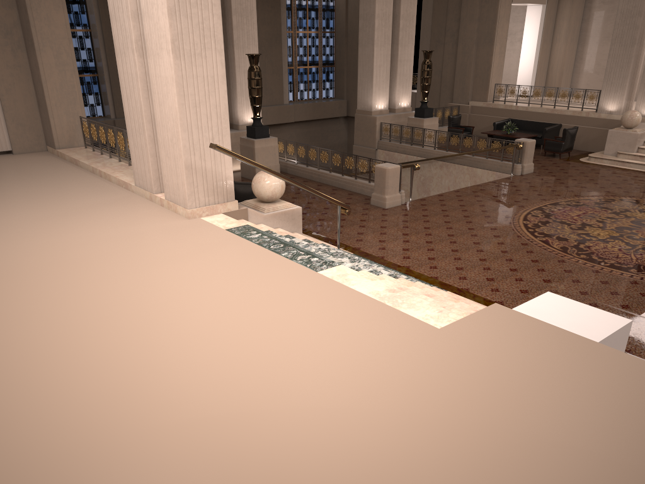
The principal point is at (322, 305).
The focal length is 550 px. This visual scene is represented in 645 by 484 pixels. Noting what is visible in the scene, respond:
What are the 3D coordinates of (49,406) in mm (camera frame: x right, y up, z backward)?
(-1732, -641, -3520)

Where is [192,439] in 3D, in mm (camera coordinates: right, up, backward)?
(-756, -778, -3227)

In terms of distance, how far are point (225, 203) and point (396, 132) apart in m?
11.6

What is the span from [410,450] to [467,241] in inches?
267

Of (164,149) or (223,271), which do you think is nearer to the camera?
(223,271)

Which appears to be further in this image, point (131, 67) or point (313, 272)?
point (131, 67)

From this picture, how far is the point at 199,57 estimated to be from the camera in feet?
21.6

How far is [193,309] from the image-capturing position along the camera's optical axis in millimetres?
4783

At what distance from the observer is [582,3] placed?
69.0 ft

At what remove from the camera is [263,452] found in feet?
10.3

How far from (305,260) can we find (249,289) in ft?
2.95

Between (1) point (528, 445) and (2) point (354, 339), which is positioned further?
(2) point (354, 339)

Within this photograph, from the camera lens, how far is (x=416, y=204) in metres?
11.4

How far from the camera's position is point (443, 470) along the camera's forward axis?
118 inches

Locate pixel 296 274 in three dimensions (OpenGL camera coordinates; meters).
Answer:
(-0.26, 0.31, -5.50)

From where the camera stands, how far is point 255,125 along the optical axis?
13172 mm

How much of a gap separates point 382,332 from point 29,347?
271cm

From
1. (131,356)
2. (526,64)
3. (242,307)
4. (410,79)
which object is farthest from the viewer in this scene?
(526,64)

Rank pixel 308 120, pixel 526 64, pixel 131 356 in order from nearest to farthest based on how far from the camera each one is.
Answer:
pixel 131 356 → pixel 526 64 → pixel 308 120

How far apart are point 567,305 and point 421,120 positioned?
12555 millimetres

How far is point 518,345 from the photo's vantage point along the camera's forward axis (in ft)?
13.8

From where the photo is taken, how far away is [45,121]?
11.2 meters

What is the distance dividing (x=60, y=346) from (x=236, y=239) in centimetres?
268
